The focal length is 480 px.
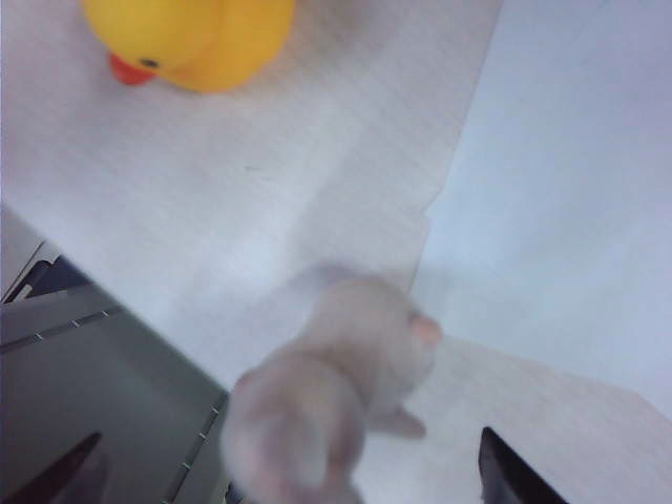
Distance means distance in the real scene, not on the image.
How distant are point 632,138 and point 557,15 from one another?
38mm

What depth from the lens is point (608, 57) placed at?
0.413ft

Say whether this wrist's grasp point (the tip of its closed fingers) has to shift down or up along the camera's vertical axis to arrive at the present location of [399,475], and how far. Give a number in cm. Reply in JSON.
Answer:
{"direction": "down", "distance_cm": 3.2}

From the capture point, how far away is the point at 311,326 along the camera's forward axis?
0.394ft

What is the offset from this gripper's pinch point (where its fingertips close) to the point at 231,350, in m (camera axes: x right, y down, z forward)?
(-0.025, -0.007, 0.050)

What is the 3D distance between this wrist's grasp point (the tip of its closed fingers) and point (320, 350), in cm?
1.9

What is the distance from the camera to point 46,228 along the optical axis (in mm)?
145

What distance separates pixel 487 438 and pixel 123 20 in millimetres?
109

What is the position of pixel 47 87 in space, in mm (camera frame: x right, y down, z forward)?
(-85, -47, 139)

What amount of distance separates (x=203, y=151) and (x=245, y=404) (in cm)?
7.6

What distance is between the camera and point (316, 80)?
0.435ft

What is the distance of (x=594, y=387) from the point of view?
139 mm

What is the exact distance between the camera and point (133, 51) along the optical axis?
0.101m

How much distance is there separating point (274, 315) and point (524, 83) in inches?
3.76

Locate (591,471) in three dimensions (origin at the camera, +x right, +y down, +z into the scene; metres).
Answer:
(0.074, 0.066, 0.142)

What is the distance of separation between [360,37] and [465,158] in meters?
0.044

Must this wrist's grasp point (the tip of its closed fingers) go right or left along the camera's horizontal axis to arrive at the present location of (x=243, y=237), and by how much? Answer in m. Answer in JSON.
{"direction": "left", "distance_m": 0.020}

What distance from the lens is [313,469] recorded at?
84 millimetres

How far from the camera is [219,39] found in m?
0.107

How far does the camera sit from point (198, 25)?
10.0 centimetres

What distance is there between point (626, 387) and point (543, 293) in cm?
3.7

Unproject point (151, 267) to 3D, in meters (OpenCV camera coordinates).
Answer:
(-0.057, 0.005, 0.144)
